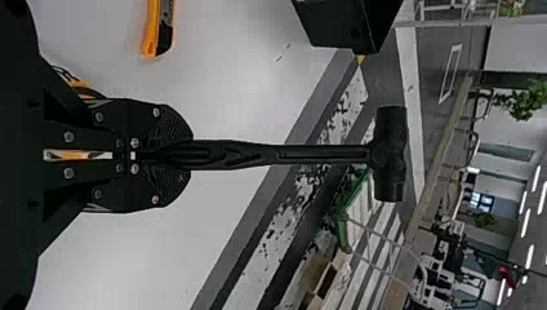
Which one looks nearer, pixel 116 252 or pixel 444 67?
pixel 116 252

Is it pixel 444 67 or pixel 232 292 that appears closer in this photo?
pixel 232 292

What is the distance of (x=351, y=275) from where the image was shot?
12.449 ft

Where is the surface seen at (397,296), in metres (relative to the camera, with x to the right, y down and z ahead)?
(2.674, 3.176, 6.190)

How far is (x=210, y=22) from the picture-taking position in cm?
40.8

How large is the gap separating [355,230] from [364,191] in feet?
1.360

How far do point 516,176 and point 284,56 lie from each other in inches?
512.58

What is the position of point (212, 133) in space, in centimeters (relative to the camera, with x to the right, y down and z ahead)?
(-10.7, -3.3, 45.6)

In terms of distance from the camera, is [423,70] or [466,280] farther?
[466,280]

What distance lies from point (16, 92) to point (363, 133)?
2964 mm

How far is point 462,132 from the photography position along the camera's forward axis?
770.0 centimetres

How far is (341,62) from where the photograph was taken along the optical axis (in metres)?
2.239

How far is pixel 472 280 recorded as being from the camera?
9.621m

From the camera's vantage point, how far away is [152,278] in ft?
1.404

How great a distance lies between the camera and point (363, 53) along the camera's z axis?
0.542 metres

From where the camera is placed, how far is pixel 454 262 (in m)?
8.575

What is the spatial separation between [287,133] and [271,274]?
1.811m

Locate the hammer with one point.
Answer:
(323, 154)
